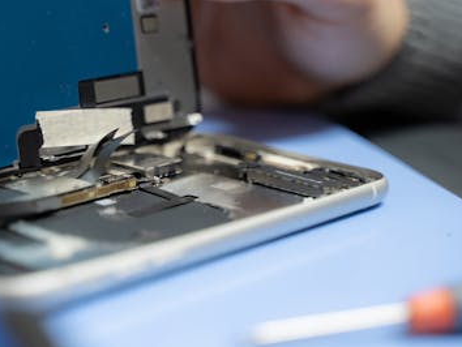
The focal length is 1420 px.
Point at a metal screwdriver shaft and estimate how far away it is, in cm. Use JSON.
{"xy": [329, 324], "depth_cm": 36.1}
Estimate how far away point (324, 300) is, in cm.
37.9
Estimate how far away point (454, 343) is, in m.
0.359
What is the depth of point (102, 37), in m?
0.463
